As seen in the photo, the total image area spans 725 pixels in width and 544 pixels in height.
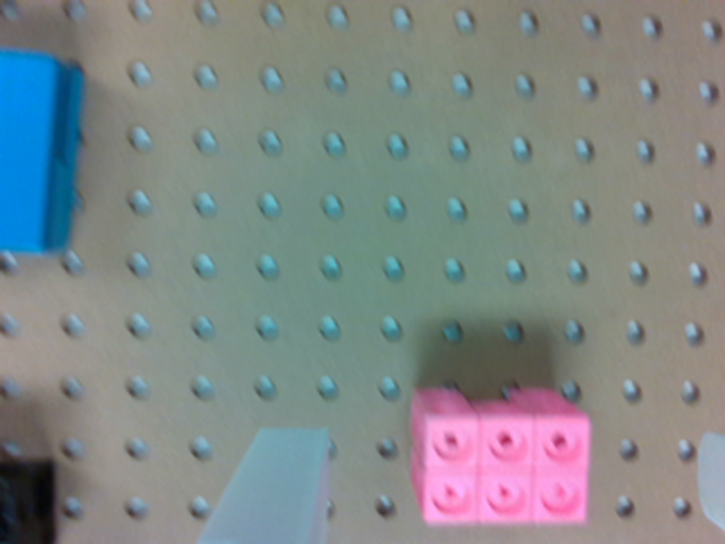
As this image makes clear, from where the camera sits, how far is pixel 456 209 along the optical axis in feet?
0.925

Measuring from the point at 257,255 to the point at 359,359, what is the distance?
0.194 ft

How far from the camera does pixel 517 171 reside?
0.282m

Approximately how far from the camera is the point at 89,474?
0.280 meters

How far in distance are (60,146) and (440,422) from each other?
17.0cm

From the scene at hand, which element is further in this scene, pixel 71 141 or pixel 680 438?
pixel 680 438

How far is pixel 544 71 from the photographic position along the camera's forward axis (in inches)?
11.03

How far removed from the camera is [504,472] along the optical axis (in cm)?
24.8

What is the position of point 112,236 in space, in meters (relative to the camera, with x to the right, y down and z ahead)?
(-0.099, -0.013, 0.276)

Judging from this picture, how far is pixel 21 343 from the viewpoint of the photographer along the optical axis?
27.6 centimetres

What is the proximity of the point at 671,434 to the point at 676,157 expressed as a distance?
115mm

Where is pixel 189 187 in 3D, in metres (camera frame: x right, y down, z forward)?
(-0.069, -0.033, 0.276)

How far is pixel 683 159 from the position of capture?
0.936 feet

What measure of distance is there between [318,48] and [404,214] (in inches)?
2.89

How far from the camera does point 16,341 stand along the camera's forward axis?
0.276m

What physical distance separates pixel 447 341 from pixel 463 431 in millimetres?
48

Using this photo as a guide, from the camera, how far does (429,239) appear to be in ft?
0.925

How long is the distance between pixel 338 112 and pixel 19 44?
0.411 feet

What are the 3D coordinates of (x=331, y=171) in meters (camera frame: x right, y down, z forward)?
(-0.013, -0.040, 0.278)
